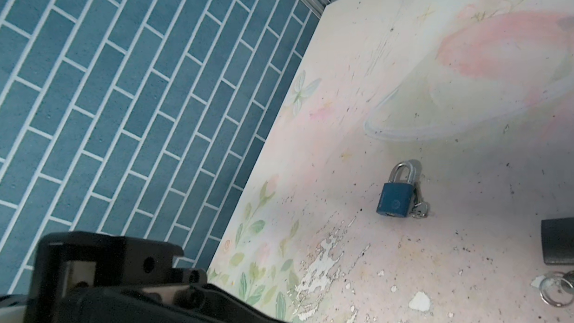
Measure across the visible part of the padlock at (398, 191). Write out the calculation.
Real size: about 6.8 cm
Edge pixels: (392, 216), (407, 160)
Size in pixels = sqrt((407 - 392)^2 + (216 - 160)^2) = 58 px
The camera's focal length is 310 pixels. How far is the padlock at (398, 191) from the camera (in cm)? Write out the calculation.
Distance from the camera = focal length * real size / size in pixels = 310 * 6.8 / 58 = 36.3 cm
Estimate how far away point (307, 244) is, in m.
0.459
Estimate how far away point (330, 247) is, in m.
0.420
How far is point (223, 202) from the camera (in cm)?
74.5
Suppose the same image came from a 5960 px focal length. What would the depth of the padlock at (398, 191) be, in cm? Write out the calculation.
Distance from the camera = focal length * real size / size in pixels = 5960 * 6.8 / 58 = 698.8 cm
